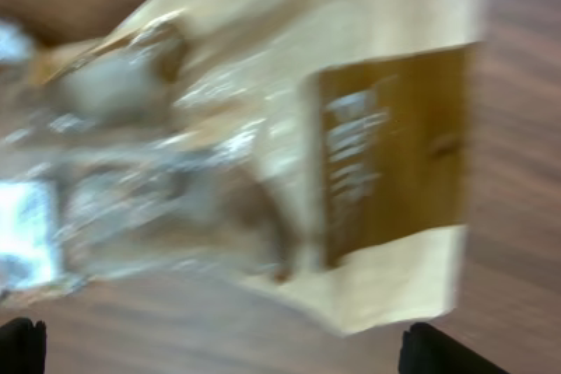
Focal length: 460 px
**Is the list [the brown-and-cream snack packet at (330, 18), the wrapper at (227, 142)] already sorted by image x from smallest to largest, with x growing rightward?**
no

**Seen from the camera, does reaching the wrapper at (227, 142) from its right put the hand between the brown-and-cream snack packet at (330, 18) and the wrapper at (227, 142)?**
yes

